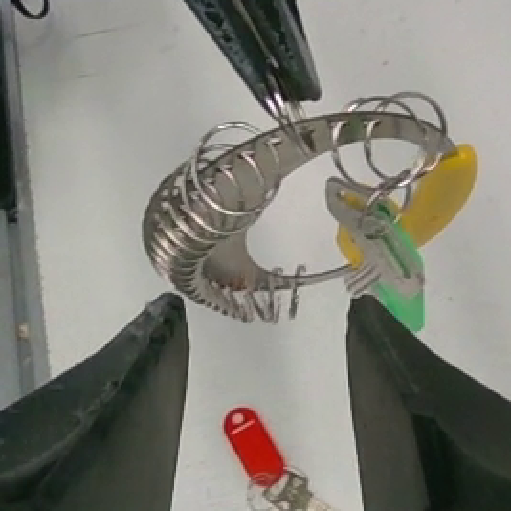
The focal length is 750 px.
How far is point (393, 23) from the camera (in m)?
0.585
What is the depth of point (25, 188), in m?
0.513
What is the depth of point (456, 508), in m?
0.063
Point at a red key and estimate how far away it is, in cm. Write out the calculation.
Pixel: (257, 450)
Opposite edges: (233, 409), (274, 481)
Apparent size = √((274 - 233)² + (481 - 409)²) = 83 px
Actual size ≈ 4.7 cm
Depth = focal length × actual size / apparent size = 750 × 4.7 / 83 = 42.5 cm
